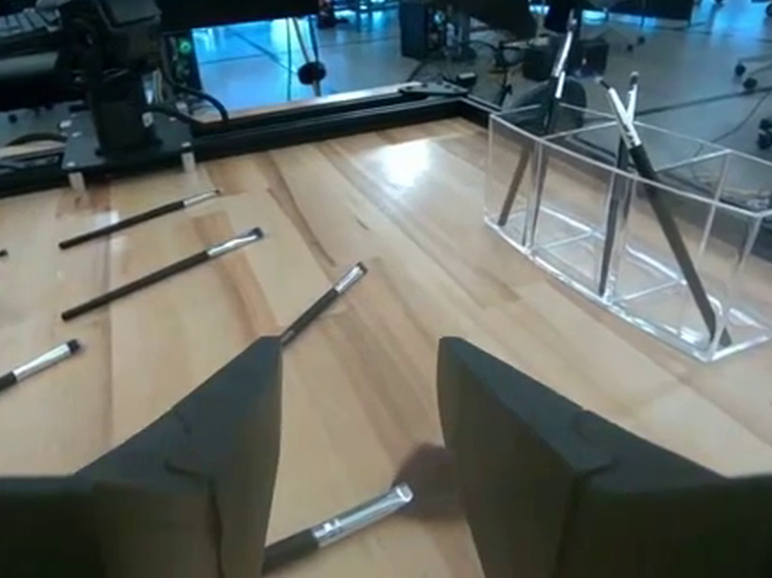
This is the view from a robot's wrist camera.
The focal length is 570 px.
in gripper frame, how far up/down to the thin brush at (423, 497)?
106mm down
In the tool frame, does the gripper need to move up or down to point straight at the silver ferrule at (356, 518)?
Down
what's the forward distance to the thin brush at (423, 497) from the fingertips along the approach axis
78mm
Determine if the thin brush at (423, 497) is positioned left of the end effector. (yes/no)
No
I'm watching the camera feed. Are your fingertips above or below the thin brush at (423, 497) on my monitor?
Above
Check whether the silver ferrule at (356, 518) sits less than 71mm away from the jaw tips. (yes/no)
No
